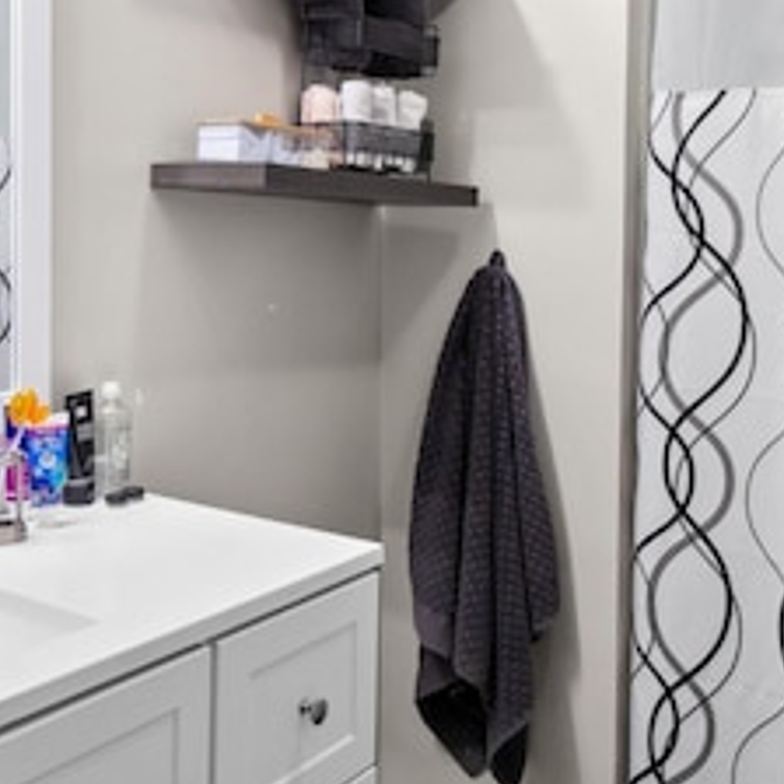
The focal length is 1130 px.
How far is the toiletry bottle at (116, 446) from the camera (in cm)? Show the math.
Edge pixels: (113, 380), (114, 495)
Real size ≈ 16.5 cm
Apparent size = √((114 - 113)² + (495 - 380)²) = 115 px
Depth = focal length × real size / apparent size = 1130 × 16.5 / 115 = 162.1 cm
